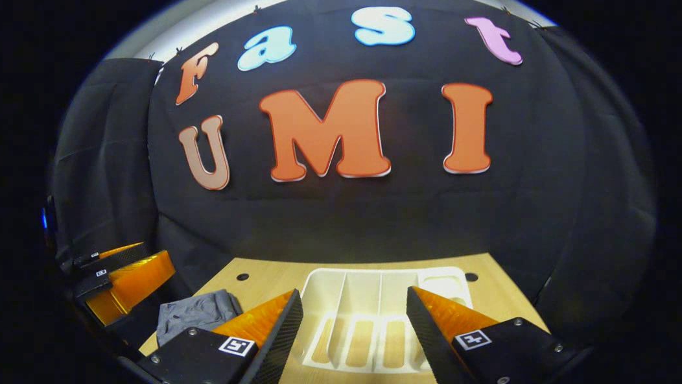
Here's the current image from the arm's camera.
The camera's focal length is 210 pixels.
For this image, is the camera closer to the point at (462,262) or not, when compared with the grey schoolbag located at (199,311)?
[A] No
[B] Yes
[A]

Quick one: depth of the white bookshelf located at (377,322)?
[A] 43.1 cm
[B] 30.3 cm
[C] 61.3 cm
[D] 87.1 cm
[A]

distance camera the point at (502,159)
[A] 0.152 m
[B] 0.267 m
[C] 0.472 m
[C]

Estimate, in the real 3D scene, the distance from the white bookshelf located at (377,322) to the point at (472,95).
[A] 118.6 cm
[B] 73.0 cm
[B]

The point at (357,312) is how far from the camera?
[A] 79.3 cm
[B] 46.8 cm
[B]

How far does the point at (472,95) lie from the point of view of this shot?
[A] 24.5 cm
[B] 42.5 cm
[B]

